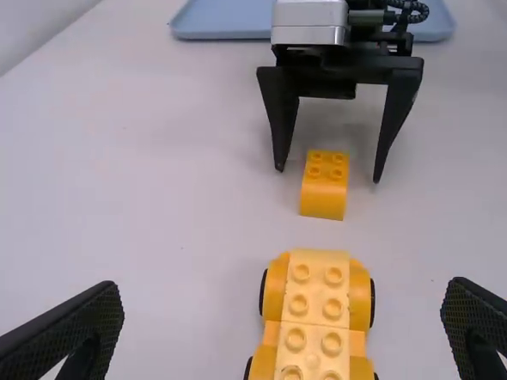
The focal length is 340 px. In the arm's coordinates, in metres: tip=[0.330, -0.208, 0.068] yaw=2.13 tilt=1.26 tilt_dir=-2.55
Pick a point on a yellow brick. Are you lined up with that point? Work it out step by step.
Yellow brick: at (313, 352)
Spot straight below the gripper: (299, 371)
Offset right in the image: about 0.006 m
Offset up in the image: about 0.008 m
Image right, in the arm's axes = (cos(yaw), sin(yaw)) = (cos(2.13), sin(2.13)) = (-0.531, 0.848)
Image up, in the arm's axes = (-sin(yaw), cos(yaw)) = (-0.848, -0.531)
Move = offset right * image right + offset up * image up = 0.006 * (-0.531, 0.848) + 0.008 * (-0.848, -0.531) = (-0.010, 0.001) m
Goal = tip + move = (0.330, -0.208) + (-0.010, 0.001) = (0.320, -0.207) m
Length of the move = sqrt((-0.010)^2 + 0.001^2) = 0.010 m
Lined up (within 0.02 m)? 0.010 < 0.02, so yes
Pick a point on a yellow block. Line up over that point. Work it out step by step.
Yellow block: at (326, 168)
Spot straight below the gripper: (299, 371)
Offset right in the image: about 0.024 m
Offset up in the image: about 0.137 m
Image right, in the arm's axes = (cos(yaw), sin(yaw)) = (cos(2.13), sin(2.13)) = (-0.531, 0.848)
Image up, in the arm's axes = (-sin(yaw), cos(yaw)) = (-0.848, -0.531)
Move = offset right * image right + offset up * image up = 0.024 * (-0.531, 0.848) + 0.137 * (-0.848, -0.531) = (-0.129, -0.052) m
Goal = tip + move = (0.330, -0.208) + (-0.129, -0.052) = (0.201, -0.260) m
Length of the move = sqrt((-0.129)^2 + (-0.052)^2) = 0.139 m
Lined up before moving (within 0.02 m)? 0.139 >= 0.02, so no
